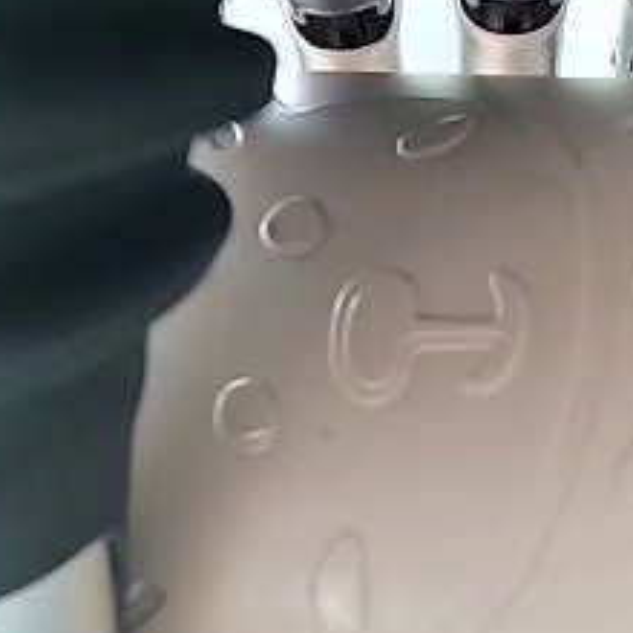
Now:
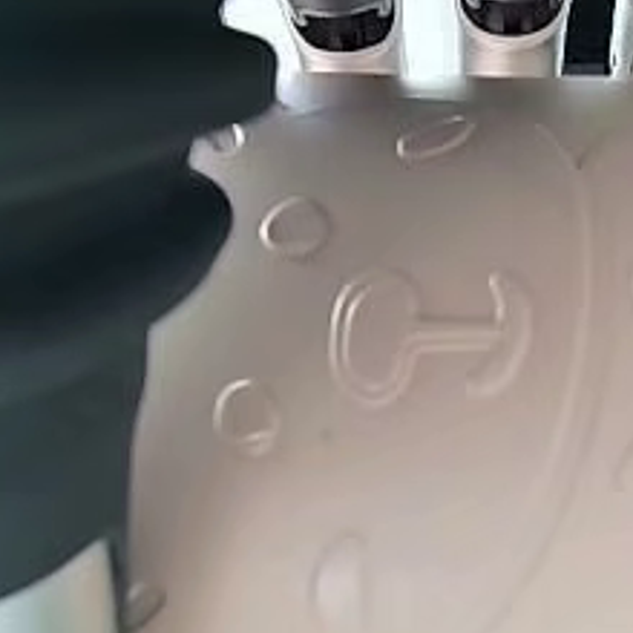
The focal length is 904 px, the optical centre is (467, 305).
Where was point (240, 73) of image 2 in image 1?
on the gripper
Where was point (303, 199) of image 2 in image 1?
moved
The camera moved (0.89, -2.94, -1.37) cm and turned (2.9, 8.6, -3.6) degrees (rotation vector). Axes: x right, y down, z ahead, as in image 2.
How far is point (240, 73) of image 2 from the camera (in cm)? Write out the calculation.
Same point in image 1: it moves with the camera, so can't triangulate
Estimated depth ≈ 6.3 cm
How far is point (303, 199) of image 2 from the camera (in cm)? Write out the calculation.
Same point in image 1: it moved, so can't triangulate
Estimated depth ≈ 9.3 cm
